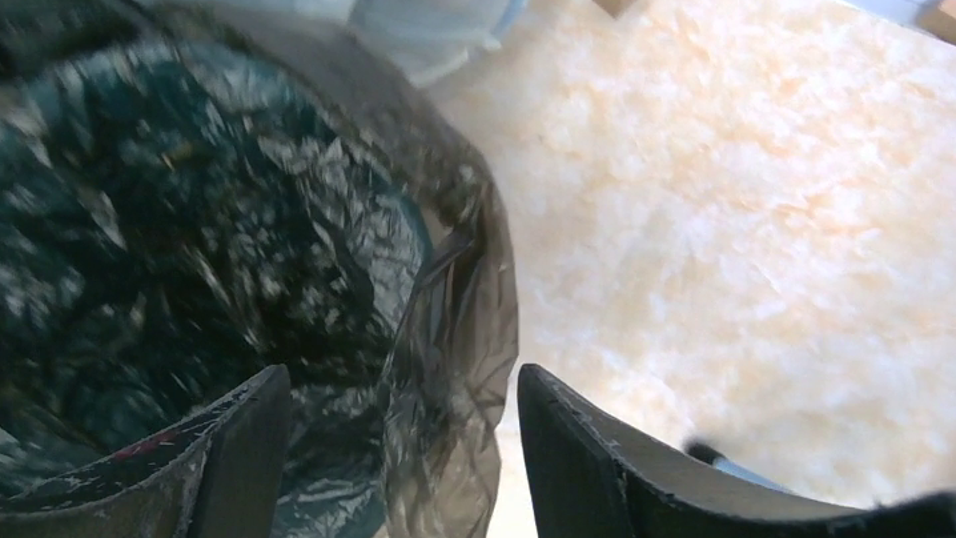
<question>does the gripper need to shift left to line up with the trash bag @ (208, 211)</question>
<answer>yes</answer>
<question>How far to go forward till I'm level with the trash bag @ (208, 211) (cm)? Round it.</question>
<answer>16 centimetres</answer>
